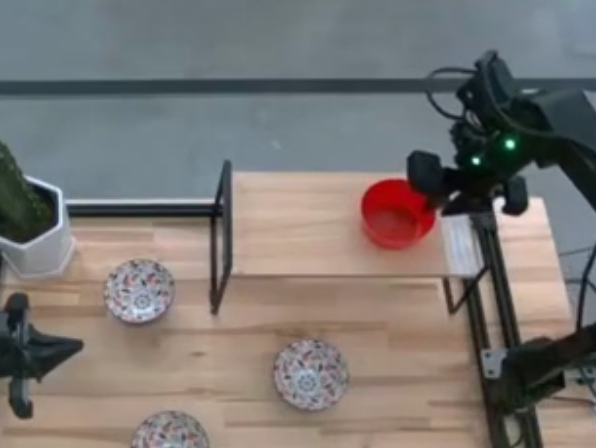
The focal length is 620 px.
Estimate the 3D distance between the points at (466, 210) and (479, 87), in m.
0.186
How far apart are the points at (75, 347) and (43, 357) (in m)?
0.046
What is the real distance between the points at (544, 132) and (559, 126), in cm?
1.7
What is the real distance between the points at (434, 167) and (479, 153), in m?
0.058
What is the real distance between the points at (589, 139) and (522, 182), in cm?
20.3
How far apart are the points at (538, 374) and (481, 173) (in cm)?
30.3
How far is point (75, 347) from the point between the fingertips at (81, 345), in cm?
1.2
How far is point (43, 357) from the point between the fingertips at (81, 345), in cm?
5.6
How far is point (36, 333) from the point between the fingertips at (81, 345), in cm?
6.5
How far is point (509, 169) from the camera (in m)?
0.796
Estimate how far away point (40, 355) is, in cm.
86.2
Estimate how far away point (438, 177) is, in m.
0.844
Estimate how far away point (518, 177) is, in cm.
89.3
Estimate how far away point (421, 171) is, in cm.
83.9
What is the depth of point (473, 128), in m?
0.875
